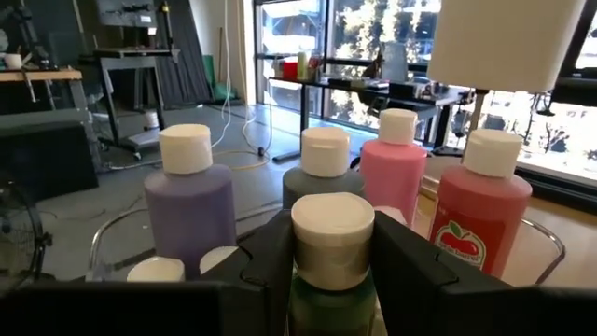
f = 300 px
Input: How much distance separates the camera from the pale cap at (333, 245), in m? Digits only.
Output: 0.09
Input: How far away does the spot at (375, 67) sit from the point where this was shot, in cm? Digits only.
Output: 296
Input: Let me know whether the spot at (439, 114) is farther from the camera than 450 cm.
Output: No.
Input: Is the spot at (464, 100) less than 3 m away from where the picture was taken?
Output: Yes.
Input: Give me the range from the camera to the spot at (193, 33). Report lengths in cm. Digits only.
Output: 469
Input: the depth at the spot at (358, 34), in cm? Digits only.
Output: 373
